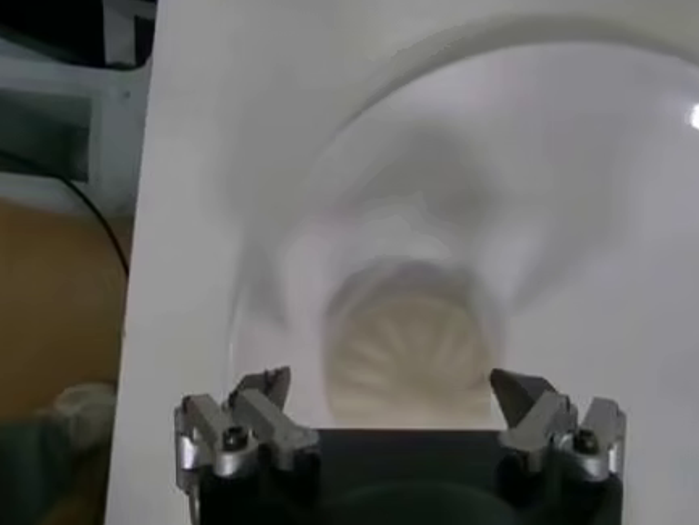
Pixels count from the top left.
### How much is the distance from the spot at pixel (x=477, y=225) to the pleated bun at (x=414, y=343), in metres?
0.064 m

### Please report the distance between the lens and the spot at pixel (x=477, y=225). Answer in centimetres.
25.3 cm

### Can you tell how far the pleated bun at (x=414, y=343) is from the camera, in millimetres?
255 mm

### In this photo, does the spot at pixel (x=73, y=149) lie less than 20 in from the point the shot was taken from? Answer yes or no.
no

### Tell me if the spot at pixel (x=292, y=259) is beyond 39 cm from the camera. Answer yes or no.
no

